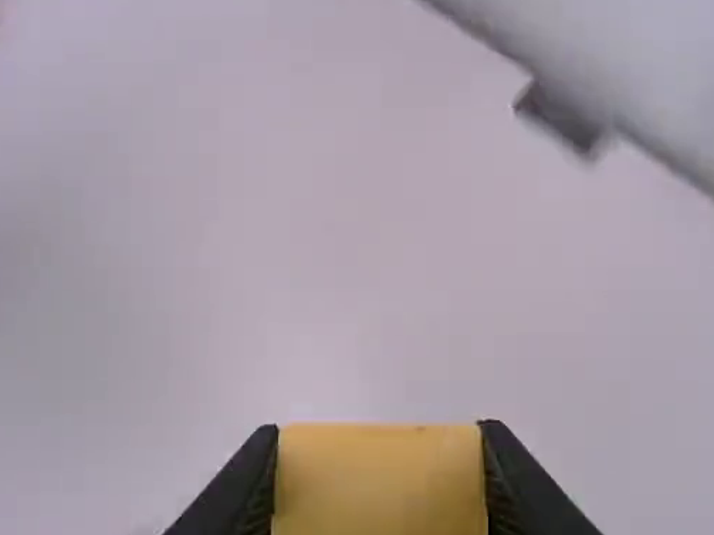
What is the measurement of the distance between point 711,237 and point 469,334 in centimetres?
16.3

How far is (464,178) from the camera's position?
34.6 centimetres

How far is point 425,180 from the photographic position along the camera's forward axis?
347mm

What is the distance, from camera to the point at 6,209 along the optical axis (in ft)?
1.177

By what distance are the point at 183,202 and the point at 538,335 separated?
23.2 cm

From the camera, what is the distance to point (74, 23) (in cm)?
38.2

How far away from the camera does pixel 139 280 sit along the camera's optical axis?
0.345 meters

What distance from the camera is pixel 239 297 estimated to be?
1.114 feet

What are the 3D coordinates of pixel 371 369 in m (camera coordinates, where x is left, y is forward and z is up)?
(-0.009, 0.327, -0.059)

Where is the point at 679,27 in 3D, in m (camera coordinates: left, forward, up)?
(-0.178, 0.293, 0.132)

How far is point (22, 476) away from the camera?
328mm

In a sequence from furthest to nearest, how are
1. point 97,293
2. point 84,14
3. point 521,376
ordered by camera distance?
point 84,14
point 97,293
point 521,376

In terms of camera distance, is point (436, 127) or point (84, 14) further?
point (84, 14)

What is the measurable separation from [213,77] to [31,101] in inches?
4.78

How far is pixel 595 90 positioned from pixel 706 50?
74 millimetres

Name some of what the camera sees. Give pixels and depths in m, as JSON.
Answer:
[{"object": "yellow block", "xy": [381, 505], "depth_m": 0.082}]

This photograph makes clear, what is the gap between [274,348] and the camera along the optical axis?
333 millimetres

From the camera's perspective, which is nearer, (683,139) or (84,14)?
(683,139)
